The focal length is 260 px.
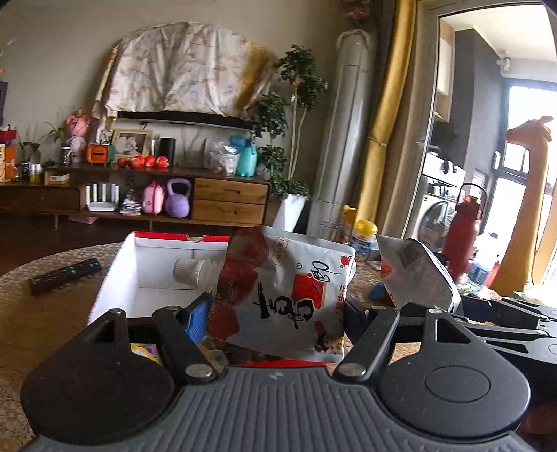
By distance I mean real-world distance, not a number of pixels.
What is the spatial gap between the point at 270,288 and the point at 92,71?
87.86 inches

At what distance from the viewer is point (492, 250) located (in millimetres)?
555

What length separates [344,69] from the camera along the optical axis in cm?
158.4

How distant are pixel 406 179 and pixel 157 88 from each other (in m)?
1.874

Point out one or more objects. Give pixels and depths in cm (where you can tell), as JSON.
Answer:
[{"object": "white bottle", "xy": [191, 273]}, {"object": "black remote", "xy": [64, 274], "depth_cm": 34.6}, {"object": "TV cabinet", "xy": [223, 201], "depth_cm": 170.2}]

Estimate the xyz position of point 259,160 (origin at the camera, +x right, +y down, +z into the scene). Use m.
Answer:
(-0.119, -0.522, 1.872)

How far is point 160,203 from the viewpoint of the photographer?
1.622 metres

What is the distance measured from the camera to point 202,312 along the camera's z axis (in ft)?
0.376

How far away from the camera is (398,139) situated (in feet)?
5.242

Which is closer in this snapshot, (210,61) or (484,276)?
(484,276)

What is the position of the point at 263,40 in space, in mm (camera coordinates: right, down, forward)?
(-93, -1440, 1577)

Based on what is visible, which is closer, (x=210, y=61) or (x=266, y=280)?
(x=266, y=280)

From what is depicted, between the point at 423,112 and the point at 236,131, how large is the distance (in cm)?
137.5

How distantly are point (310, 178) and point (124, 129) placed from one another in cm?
149.5

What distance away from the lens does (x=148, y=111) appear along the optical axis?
1.582m

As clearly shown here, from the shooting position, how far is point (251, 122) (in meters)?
1.701

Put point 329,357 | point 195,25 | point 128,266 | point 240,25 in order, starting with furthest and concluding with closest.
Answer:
point 240,25 → point 195,25 → point 128,266 → point 329,357

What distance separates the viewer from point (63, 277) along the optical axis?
0.342m
